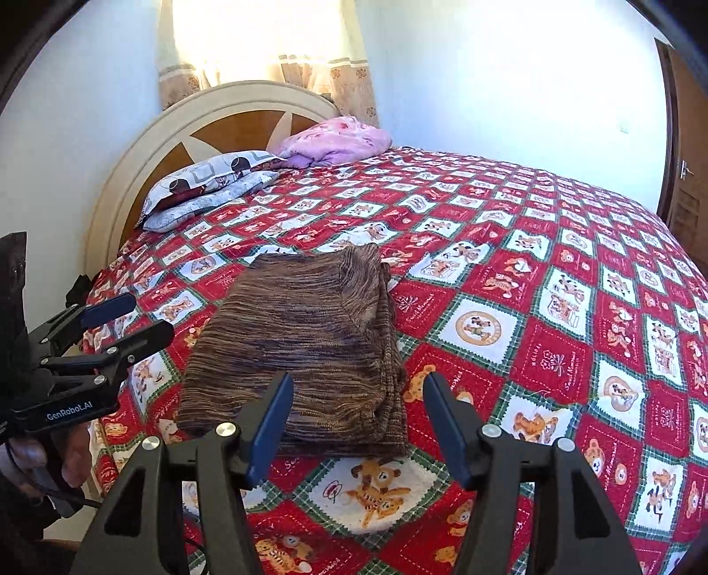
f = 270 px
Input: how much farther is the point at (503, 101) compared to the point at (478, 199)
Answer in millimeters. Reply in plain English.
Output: The depth of the point at (503, 101) exceeds that of the point at (478, 199) by 827 mm.
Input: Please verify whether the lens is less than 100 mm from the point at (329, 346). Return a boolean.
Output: false
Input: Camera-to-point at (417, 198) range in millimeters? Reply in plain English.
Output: The point at (417, 198) lies at roughly 611 mm from the camera.
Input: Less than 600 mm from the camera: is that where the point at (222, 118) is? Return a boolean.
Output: false
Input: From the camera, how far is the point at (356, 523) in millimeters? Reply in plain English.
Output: Looking through the camera, the point at (356, 523) is about 146 mm away.
